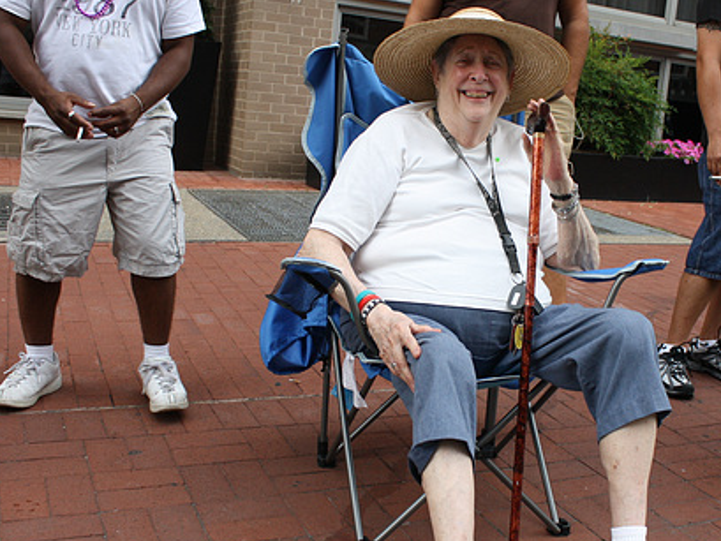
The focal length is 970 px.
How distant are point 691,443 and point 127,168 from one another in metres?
2.41

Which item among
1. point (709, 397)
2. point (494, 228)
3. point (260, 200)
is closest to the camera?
point (494, 228)

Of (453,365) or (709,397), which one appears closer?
(453,365)

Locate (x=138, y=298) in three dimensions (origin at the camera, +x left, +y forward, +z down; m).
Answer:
(0.85, 3.80, 0.11)

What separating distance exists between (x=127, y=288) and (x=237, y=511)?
105 inches

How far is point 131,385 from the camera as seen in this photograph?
3956 mm

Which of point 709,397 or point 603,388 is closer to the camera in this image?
point 603,388

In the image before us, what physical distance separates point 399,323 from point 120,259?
1.62 meters

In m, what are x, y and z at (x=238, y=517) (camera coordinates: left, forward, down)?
(0.36, 2.91, 0.74)

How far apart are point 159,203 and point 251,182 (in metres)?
6.12

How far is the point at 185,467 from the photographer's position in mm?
3221

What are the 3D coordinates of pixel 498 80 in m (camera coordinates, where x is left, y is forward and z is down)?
(-0.43, 3.01, -0.59)

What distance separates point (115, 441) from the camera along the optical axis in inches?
134

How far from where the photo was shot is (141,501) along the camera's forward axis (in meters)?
2.96

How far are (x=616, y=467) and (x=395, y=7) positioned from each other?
8481 mm

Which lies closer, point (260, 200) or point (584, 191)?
point (260, 200)

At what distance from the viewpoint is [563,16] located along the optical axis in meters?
4.26

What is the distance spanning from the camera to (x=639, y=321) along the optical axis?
2.61 meters

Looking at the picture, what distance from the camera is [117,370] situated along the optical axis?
4.11m

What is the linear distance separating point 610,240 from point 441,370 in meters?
6.00

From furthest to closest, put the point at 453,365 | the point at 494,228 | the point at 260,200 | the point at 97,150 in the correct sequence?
the point at 260,200
the point at 97,150
the point at 494,228
the point at 453,365

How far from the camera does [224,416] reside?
370cm

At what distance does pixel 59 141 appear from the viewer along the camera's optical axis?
355cm
